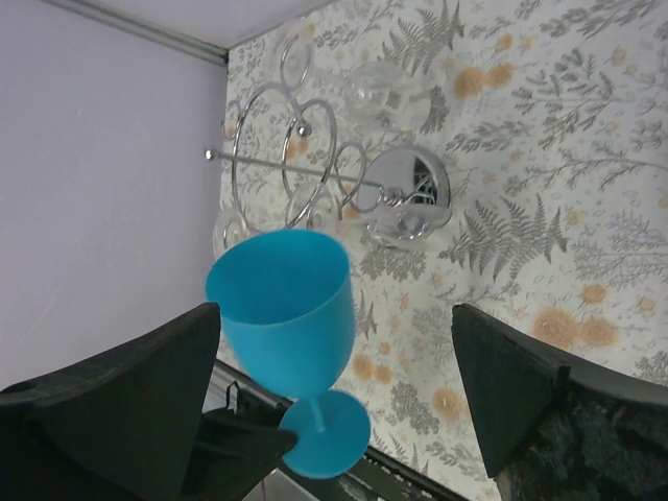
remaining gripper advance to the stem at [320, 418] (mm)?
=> 24
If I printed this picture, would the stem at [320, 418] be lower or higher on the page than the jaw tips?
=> lower
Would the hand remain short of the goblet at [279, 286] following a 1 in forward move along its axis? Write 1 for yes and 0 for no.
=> 1
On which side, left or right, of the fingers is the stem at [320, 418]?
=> left
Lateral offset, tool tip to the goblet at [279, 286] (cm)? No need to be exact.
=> left: 4
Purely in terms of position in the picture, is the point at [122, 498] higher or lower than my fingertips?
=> lower
